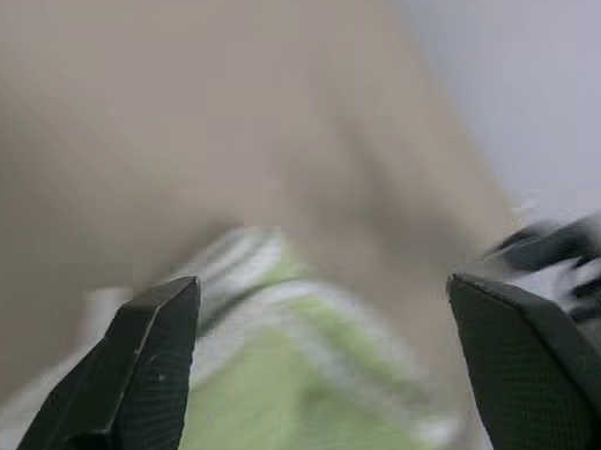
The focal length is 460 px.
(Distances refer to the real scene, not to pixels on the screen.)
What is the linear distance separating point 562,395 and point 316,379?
7.19 inches

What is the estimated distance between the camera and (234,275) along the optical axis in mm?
223

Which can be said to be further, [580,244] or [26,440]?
[580,244]

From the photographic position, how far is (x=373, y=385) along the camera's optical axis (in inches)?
10.40

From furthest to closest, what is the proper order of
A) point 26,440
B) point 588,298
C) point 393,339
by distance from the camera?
point 393,339
point 588,298
point 26,440

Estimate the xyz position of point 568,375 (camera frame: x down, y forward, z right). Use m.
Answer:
(0.021, 0.063, 0.037)

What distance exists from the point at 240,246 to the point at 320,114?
14.7 cm

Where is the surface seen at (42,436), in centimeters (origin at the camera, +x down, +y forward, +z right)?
(2.8, 5.6, -3.4)

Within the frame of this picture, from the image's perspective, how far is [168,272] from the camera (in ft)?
0.658

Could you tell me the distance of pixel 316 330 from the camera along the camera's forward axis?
24.6 cm

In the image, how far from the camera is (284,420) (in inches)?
8.36

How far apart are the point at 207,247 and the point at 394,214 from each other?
0.177 m

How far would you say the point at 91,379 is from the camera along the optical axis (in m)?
0.062

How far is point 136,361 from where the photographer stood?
6.4 cm

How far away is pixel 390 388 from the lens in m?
0.274

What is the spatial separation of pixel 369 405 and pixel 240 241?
0.392 feet

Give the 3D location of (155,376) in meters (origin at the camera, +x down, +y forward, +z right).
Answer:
(0.024, 0.070, -0.023)

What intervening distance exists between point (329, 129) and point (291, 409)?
20.2 centimetres

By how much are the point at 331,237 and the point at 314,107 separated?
10.6 cm

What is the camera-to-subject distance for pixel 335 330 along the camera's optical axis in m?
0.257

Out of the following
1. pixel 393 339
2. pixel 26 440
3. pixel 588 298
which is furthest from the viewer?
pixel 393 339

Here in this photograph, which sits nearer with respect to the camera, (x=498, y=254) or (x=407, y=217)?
(x=498, y=254)
